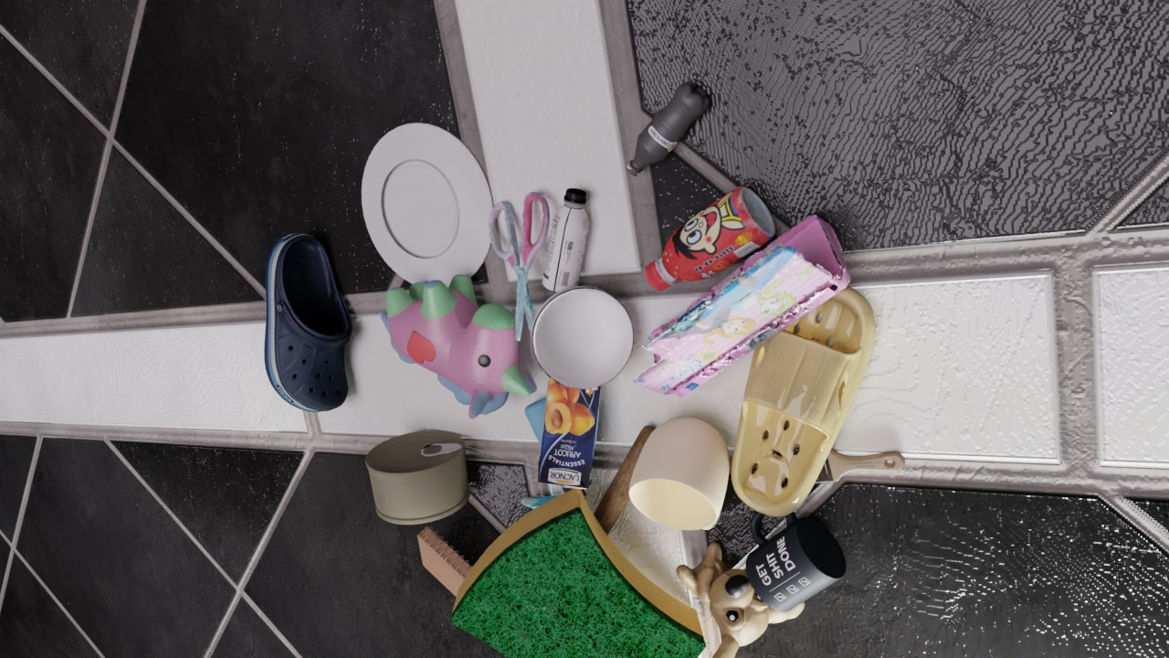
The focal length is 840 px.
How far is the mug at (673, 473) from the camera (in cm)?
91.0
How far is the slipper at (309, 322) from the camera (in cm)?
113.6
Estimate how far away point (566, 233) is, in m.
0.917
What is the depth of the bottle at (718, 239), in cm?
84.9
